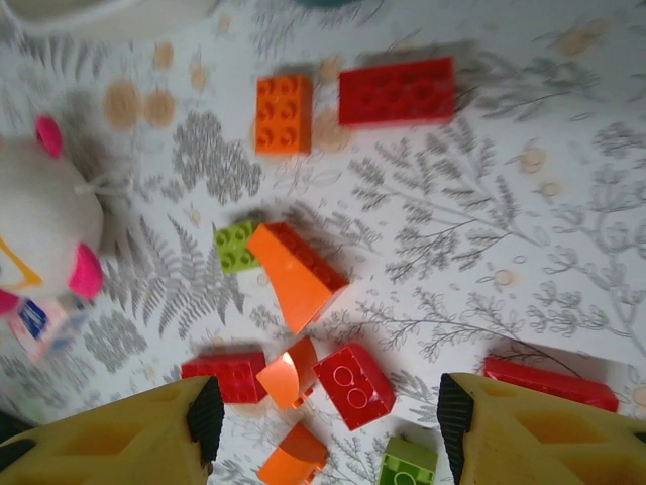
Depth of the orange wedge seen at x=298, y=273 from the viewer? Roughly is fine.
~240mm
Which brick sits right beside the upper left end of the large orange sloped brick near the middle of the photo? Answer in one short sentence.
A small green brick is right beside it.
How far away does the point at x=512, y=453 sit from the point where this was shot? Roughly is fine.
~61mm
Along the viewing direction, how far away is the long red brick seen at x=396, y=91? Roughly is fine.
~219mm
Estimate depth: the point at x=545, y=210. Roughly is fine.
~216mm
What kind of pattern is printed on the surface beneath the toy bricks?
Leaves, ferns and plant sprigs
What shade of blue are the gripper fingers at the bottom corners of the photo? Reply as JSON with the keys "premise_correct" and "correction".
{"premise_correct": false, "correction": "The gripper fingers are yellow with black tips, not blue."}
